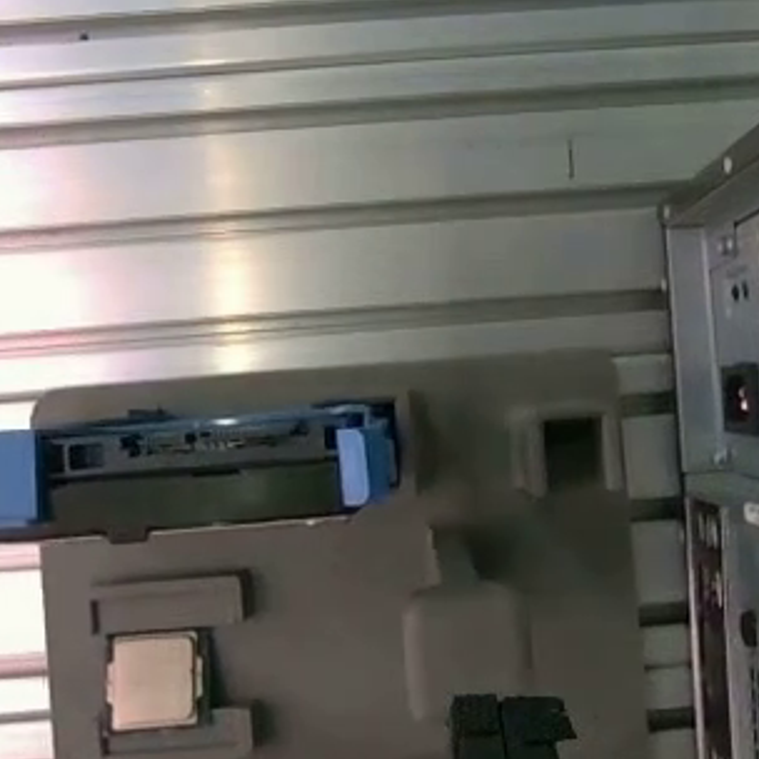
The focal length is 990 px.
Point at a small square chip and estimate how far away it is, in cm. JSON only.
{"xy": [156, 685], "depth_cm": 35.2}
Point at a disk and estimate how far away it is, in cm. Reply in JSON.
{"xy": [146, 475], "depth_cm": 21.8}
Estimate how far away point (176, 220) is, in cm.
37.7
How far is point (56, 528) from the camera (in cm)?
21.7
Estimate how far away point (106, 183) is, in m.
0.377
